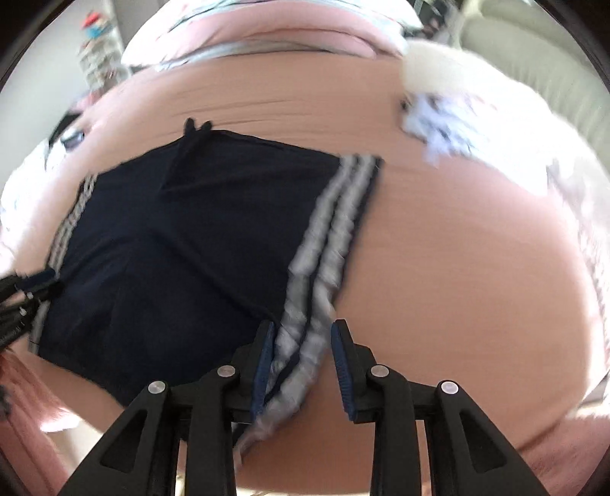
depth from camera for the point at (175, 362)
About 0.116 m.
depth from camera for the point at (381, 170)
About 0.155 m.
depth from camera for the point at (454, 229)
About 0.130 m.
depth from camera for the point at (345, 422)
About 0.096 m.
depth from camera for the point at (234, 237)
About 0.141 m.
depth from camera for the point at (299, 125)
About 0.186 m.
